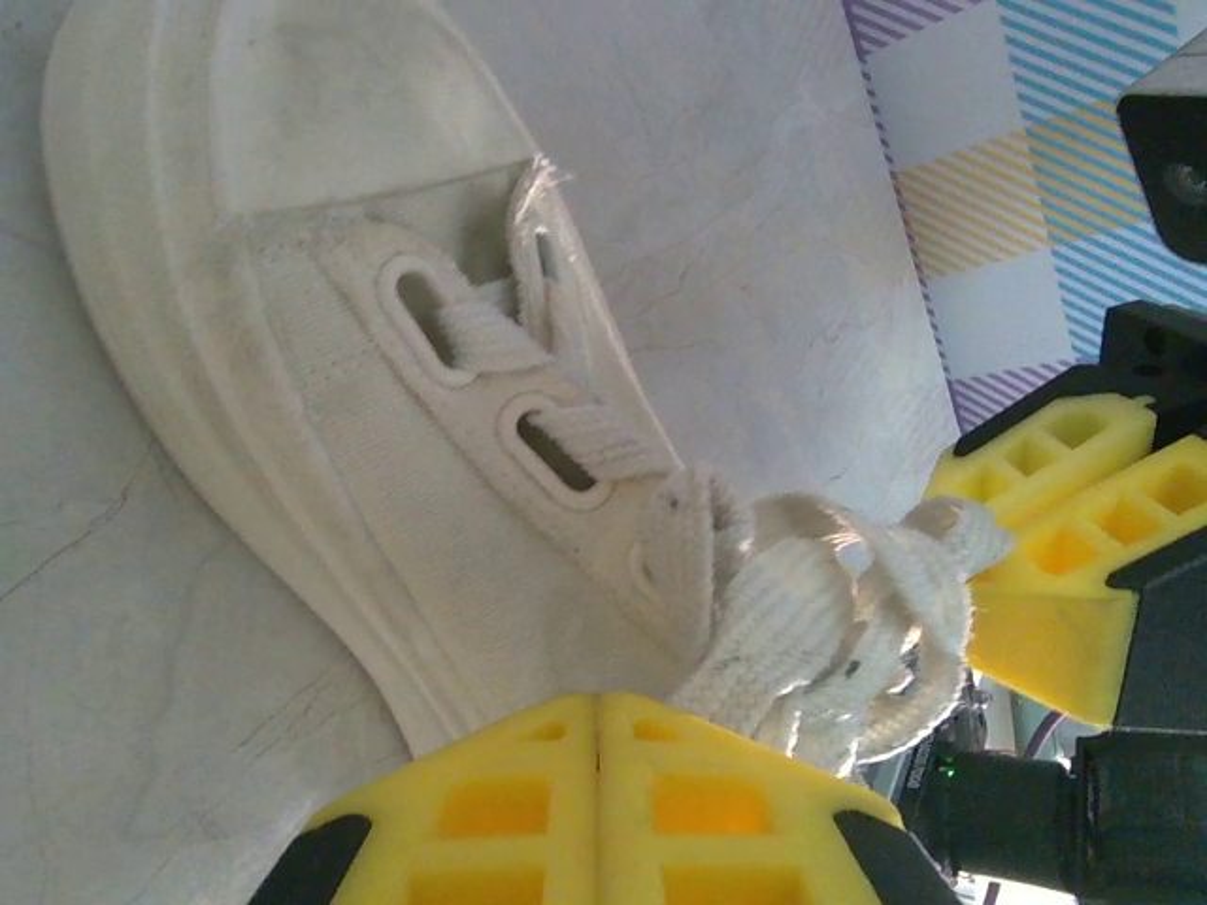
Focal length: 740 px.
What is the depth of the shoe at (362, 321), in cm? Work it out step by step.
Real span ≈ 16.3 cm
Edges: (56, 39), (843, 766)
Span in the image = √((843 - 56)² + (766 - 39)²) = 1071 px
Depth = focal length × real span / span in the image = 740 × 16.3 / 1071 = 11.3 cm
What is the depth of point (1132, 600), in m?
0.127
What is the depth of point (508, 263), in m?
0.146
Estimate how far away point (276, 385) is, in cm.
11.1
